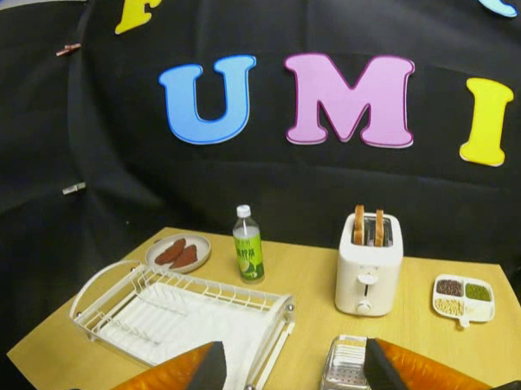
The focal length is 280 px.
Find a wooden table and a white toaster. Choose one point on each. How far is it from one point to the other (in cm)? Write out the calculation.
Wooden table: at (497, 345), depth ≈ 41.2 cm
White toaster: at (369, 270), depth ≈ 48.4 cm
Gap across the image ≈ 31.9 cm
Depth gap = 48.4 − 41.2 = 7.2 cm
Straight-line distance = √(gap across the image² + depth gap²) = √(31.9² + 7.2²) = 32.7 cm
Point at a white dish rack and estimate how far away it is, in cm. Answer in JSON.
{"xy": [180, 318], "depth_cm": 53.4}
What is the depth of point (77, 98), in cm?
73.9
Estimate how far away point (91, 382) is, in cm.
35.6
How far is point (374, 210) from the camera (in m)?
0.802
